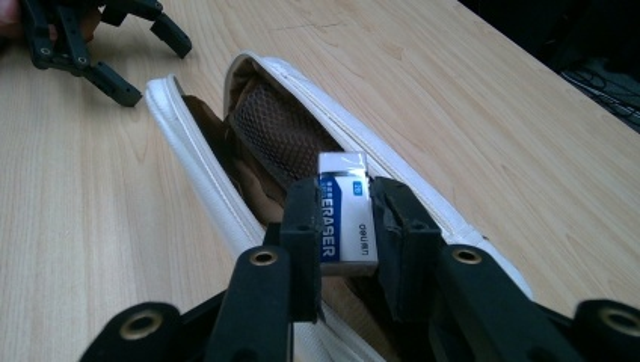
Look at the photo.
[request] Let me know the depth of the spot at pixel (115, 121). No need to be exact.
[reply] Somewhere near 28cm.
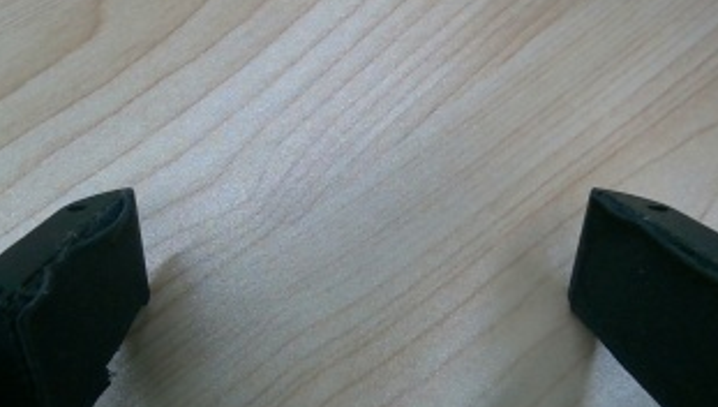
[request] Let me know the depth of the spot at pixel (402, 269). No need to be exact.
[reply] Somewhere near 10cm.
